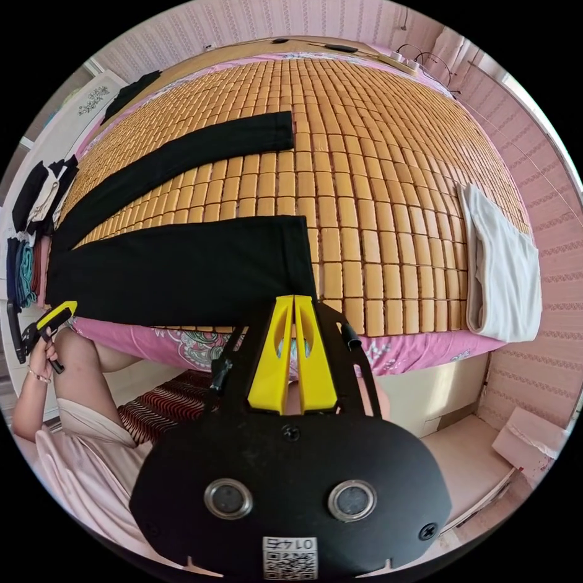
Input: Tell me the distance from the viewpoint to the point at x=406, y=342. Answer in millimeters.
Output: about 173 mm
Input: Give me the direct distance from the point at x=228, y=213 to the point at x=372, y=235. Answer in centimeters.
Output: about 17.3 cm
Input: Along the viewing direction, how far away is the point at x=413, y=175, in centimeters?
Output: about 18.5 cm
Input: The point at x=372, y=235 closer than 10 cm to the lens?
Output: no
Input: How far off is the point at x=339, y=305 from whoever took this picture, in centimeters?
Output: about 18.0 cm
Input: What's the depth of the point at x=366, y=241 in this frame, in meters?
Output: about 0.184 m
